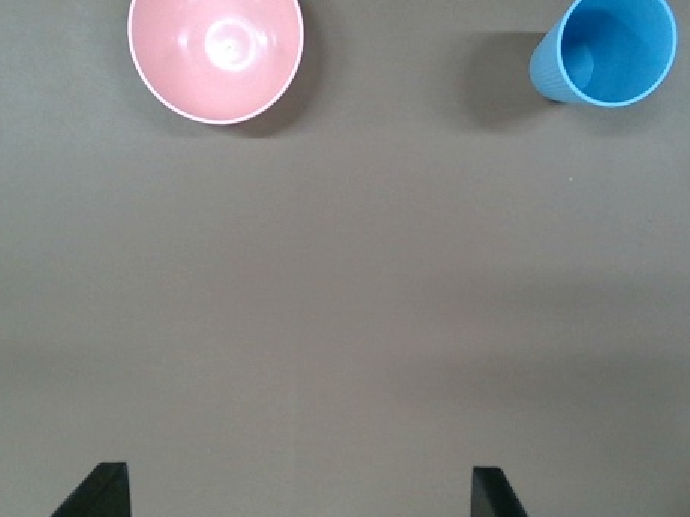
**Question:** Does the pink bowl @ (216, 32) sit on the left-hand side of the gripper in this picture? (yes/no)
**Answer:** Yes

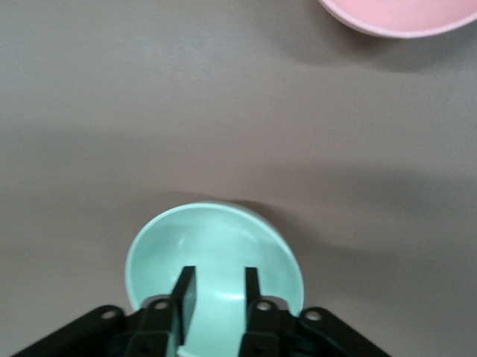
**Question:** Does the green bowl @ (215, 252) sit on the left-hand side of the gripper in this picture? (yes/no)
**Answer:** Yes

